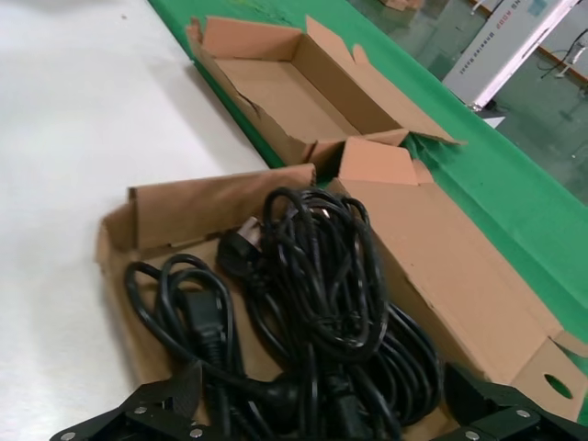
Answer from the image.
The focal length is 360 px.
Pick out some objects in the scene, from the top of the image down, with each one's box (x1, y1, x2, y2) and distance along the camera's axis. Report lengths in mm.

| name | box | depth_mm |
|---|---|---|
| open cardboard box | [187, 17, 457, 174] | 538 |
| open cardboard box | [96, 139, 588, 441] | 368 |
| black power cable | [125, 187, 442, 439] | 222 |

